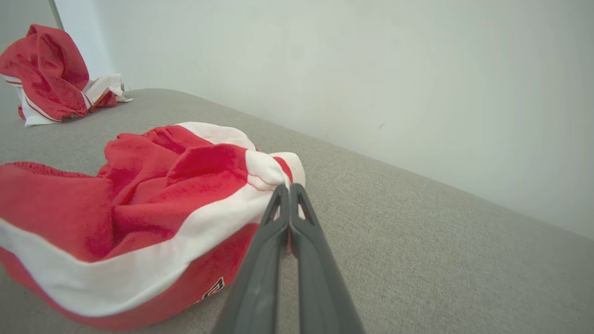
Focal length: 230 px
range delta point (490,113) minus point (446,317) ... 23 centimetres.
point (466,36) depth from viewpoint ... 38 centimetres.
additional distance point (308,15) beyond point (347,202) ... 22 centimetres.
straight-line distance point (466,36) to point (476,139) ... 19 centimetres.
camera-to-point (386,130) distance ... 51 centimetres.
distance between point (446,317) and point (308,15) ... 57 centimetres.
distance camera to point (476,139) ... 43 centimetres.
